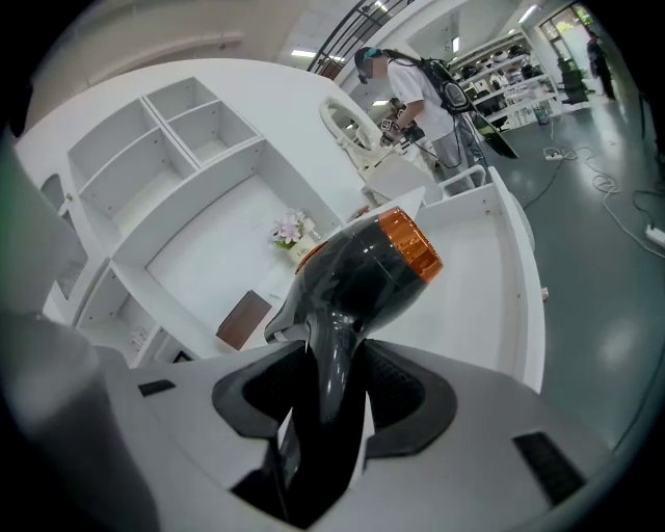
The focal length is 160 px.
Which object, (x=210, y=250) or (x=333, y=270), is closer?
(x=333, y=270)

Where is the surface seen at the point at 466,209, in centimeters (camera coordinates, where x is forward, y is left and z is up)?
(32.1, -33.8, 14.4)

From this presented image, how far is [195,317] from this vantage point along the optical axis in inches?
20.33

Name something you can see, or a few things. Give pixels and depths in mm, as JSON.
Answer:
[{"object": "hair dryer", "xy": [358, 269], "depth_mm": 97}]

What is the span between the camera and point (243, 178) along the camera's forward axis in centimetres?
66.3

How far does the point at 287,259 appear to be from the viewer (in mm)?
761

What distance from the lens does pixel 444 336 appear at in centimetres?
21.4

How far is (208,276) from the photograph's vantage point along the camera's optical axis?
0.57 meters

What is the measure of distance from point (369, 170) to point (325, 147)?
384mm

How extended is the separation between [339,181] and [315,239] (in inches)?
22.01

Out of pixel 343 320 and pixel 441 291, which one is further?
pixel 441 291

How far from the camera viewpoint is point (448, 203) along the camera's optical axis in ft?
1.12

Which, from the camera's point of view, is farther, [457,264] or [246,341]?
[246,341]

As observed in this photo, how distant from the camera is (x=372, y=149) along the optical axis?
4.348ft

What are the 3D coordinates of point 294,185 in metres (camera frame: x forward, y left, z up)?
(0.655, 0.180, 0.362)

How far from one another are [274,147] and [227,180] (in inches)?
9.90

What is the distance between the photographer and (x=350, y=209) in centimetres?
105.3

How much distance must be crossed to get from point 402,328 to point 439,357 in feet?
0.79
